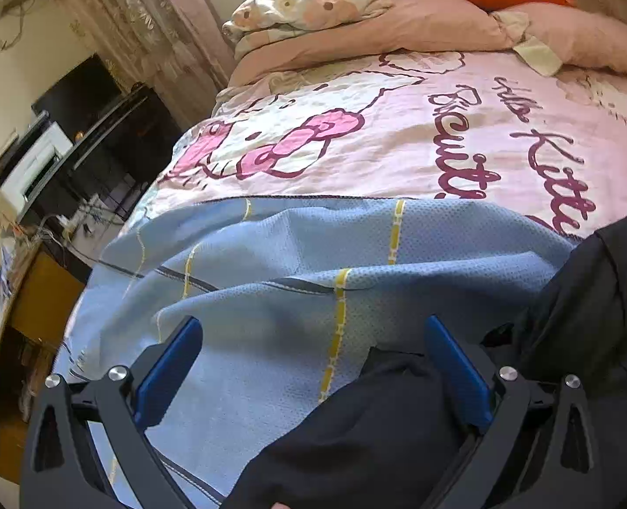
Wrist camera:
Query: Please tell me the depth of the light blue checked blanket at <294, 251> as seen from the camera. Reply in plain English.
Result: The camera depth at the light blue checked blanket at <294, 251> is 17.3 cm.
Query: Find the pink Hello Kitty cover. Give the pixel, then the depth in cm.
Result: <399, 129>, 23.1 cm
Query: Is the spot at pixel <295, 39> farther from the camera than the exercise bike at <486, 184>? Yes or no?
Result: I don't see the exercise bike anywhere in the frame.
